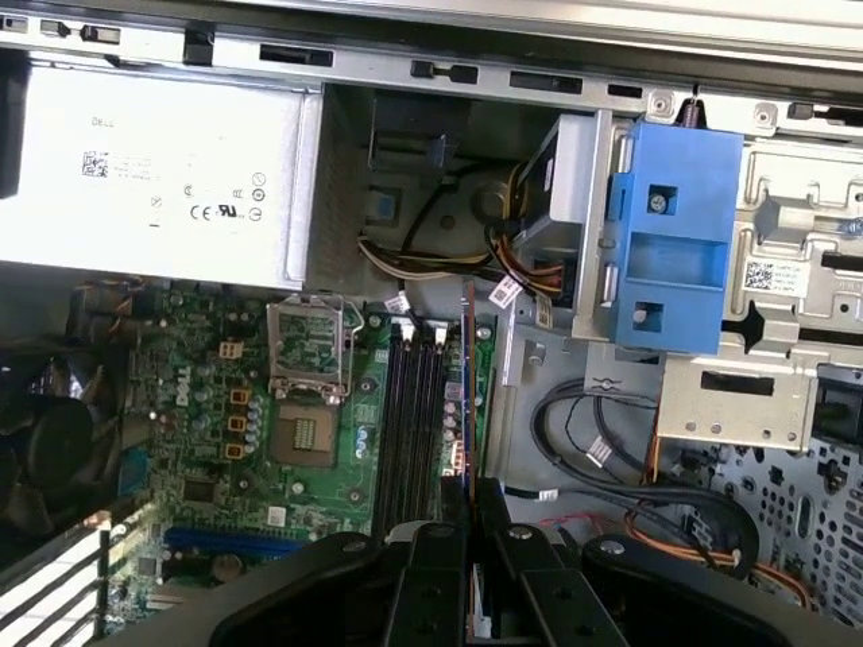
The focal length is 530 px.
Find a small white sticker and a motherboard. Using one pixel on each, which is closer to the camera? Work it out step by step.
Small white sticker: pixel (765, 275), depth ≈ 20.4 cm
Motherboard: pixel (267, 401), depth ≈ 35.4 cm
Compare the depths: 20.4 < 35.4
Answer: small white sticker
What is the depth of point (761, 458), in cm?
29.7
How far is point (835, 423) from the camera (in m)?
0.232
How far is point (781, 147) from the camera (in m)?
0.203
